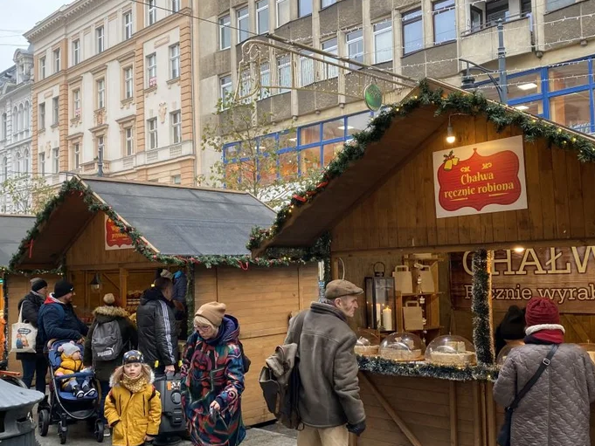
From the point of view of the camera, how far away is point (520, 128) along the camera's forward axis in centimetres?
492

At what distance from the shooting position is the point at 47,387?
10594mm

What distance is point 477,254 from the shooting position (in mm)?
5562

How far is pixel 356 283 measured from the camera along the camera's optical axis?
7.13m

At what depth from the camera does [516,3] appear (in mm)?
20638

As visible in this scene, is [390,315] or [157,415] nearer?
[157,415]

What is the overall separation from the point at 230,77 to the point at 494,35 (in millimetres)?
12991

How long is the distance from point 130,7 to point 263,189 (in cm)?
1701

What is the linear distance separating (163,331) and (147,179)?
1059 inches

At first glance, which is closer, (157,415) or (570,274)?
(157,415)

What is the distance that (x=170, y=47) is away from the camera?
33.0 meters

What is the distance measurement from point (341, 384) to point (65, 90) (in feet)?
130

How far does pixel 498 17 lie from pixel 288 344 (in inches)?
739

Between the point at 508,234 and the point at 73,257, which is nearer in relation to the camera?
the point at 508,234

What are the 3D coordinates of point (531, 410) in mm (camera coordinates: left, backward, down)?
(-1400, -4090, 1123)

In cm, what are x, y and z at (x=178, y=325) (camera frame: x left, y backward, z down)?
(153, -893, 133)

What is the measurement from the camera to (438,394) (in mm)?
5561

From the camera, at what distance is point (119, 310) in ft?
27.6

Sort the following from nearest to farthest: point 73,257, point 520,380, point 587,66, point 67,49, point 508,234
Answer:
point 520,380
point 508,234
point 73,257
point 587,66
point 67,49

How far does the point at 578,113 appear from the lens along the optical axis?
62.9 feet

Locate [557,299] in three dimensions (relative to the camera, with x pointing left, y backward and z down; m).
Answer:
(-2.70, -7.10, 0.80)

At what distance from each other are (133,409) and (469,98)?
353cm

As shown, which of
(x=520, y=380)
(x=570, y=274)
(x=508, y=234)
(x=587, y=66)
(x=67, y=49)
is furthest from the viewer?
(x=67, y=49)
